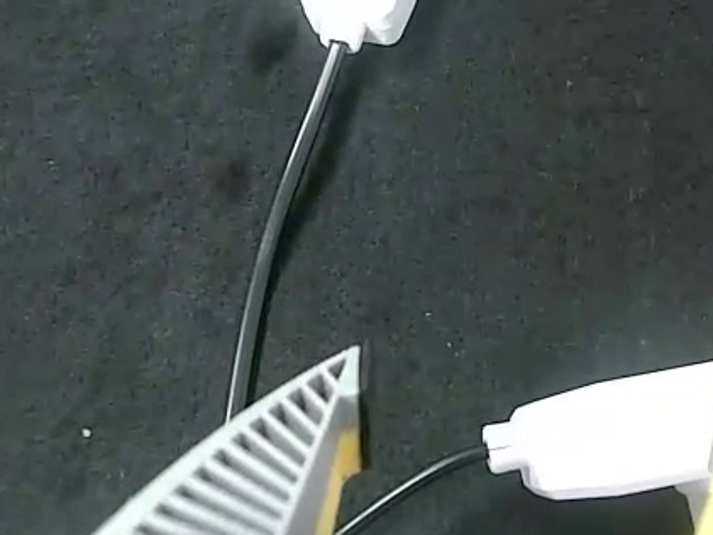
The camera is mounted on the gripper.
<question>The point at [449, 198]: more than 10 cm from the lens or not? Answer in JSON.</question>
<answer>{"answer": true}</answer>
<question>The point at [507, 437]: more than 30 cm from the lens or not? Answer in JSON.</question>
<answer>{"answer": false}</answer>
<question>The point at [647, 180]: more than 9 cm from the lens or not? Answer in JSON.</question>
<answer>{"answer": true}</answer>
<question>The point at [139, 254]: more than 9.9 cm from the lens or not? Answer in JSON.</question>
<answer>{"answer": true}</answer>
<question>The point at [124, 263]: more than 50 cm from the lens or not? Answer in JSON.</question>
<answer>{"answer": false}</answer>
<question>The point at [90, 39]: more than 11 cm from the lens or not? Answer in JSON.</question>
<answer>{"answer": true}</answer>
